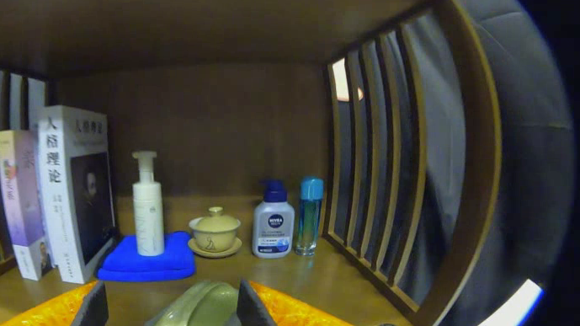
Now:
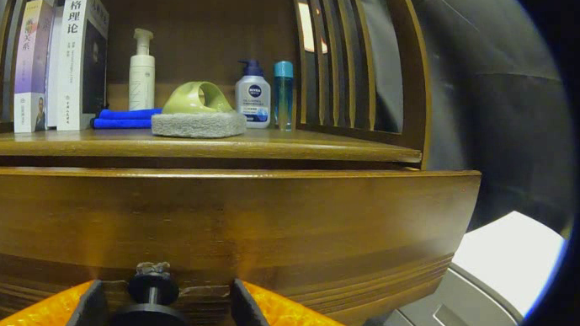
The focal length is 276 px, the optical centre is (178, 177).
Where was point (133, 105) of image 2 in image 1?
[140, 243]
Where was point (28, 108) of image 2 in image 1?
[29, 259]
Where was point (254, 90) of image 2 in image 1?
[275, 220]
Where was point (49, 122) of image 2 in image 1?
[55, 263]
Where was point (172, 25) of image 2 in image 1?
[182, 122]
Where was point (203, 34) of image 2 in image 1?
[219, 132]
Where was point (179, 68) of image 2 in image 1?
[192, 180]
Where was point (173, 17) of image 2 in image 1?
[183, 110]
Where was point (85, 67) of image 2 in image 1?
[80, 216]
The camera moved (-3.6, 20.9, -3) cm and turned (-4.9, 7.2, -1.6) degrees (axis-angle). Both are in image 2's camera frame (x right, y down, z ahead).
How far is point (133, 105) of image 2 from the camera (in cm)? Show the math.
In image 1: (140, 243)
Lens distortion: too large to triangulate
Depth ≈ 43.3 cm
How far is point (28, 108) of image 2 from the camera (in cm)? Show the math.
In image 1: (29, 259)
Lens distortion: too large to triangulate
Depth ≈ 33.6 cm
